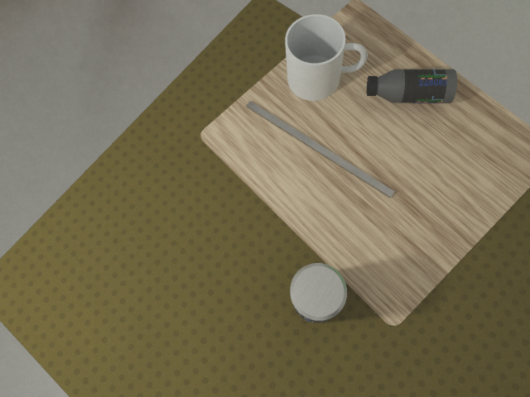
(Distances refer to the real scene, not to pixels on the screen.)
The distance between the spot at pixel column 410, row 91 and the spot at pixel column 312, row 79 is 6 inches.
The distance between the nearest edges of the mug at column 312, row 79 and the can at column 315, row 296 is 11 inches.
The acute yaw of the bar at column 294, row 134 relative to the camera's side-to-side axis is 37 deg.
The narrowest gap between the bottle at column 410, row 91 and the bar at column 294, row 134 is 4 inches.
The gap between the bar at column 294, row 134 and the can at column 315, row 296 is 6 inches.
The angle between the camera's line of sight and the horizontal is 72 deg.
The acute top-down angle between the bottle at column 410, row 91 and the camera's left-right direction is 3 deg.
